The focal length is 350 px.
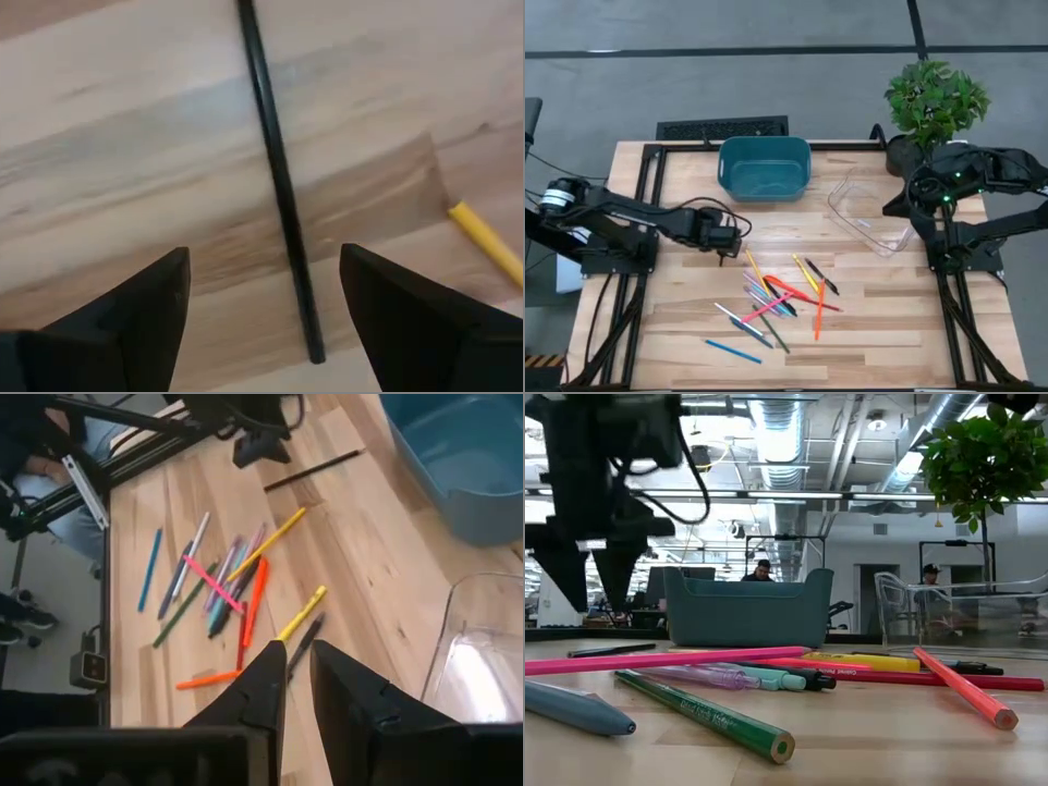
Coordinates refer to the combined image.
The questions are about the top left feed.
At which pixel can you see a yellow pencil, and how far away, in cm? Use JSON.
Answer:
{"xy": [506, 260], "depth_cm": 16.2}

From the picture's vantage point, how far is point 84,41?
0.14 metres

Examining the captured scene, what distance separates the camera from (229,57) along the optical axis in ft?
0.48

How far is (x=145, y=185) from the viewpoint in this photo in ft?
0.49

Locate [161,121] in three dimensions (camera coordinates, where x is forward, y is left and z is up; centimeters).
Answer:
(14.7, 4.2, 3.2)

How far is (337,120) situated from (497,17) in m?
0.08

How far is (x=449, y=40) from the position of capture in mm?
153

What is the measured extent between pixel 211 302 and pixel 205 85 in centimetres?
9.5

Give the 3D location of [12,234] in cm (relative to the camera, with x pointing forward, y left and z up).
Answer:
(14.6, 11.0, -1.7)

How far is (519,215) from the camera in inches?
6.41

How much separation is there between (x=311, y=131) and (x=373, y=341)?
0.294ft

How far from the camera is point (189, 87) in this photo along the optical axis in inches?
5.75

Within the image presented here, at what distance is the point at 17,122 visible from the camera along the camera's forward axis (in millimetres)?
142

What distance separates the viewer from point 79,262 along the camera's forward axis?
149 millimetres

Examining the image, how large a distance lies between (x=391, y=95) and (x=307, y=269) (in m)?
0.08
